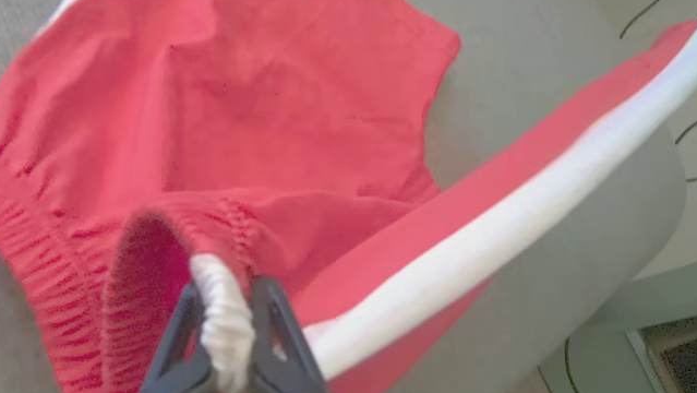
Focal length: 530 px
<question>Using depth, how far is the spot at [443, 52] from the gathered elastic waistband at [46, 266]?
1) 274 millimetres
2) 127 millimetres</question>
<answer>1</answer>
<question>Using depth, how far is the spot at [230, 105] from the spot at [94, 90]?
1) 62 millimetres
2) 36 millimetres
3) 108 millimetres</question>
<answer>1</answer>
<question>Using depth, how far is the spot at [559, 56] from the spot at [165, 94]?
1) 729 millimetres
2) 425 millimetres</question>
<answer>2</answer>
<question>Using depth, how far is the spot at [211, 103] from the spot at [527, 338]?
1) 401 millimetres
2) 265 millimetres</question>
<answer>2</answer>
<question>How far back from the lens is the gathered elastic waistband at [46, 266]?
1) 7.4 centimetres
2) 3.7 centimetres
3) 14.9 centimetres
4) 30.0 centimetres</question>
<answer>3</answer>
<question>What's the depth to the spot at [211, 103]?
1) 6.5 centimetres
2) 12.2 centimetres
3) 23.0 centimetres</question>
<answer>3</answer>
